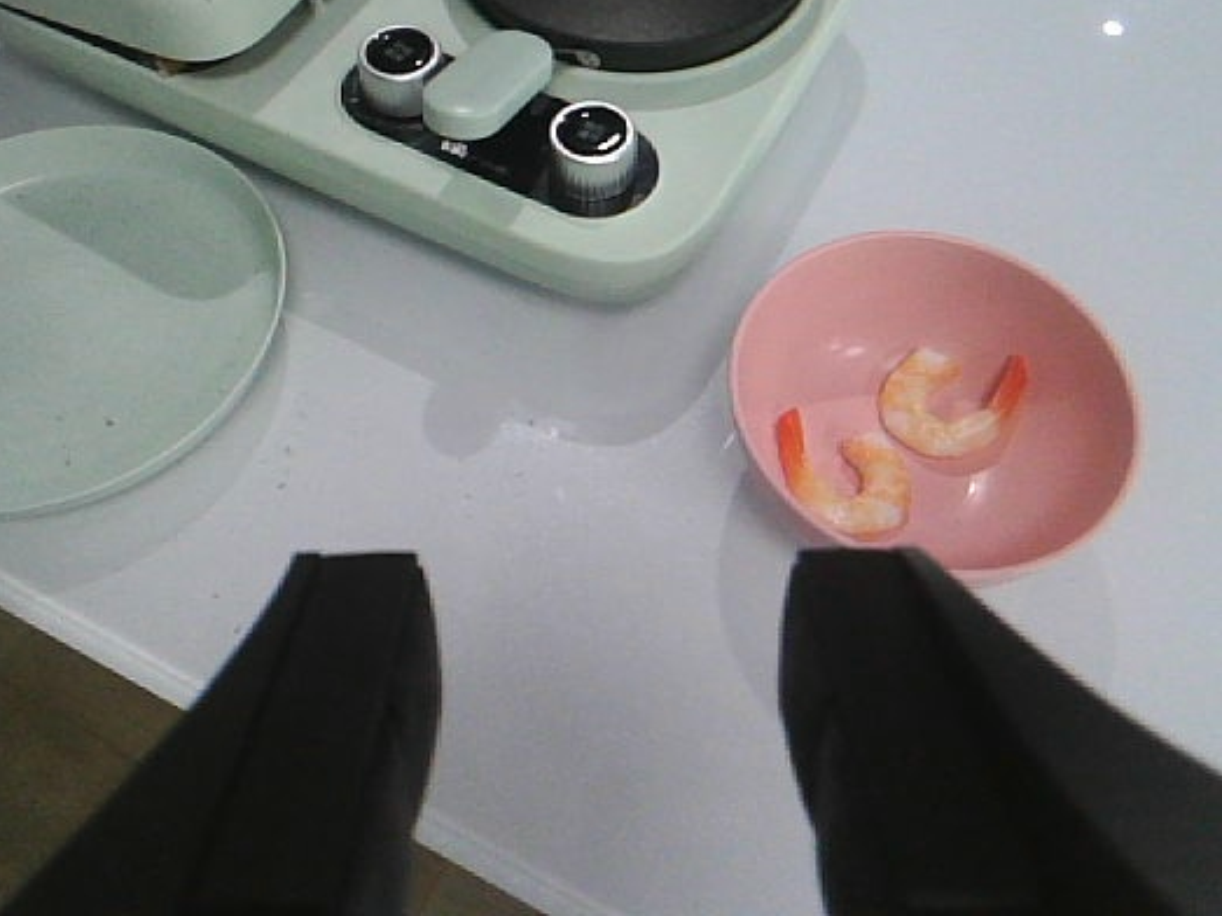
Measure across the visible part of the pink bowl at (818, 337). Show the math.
Actual span ~ 13.1 cm
Edge pixels: (735, 342), (1132, 460)
Apparent span = sqrt((1132 - 735)**2 + (460 - 342)**2) = 414 px
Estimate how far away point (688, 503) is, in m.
0.426
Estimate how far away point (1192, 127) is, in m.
0.534
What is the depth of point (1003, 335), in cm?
42.7
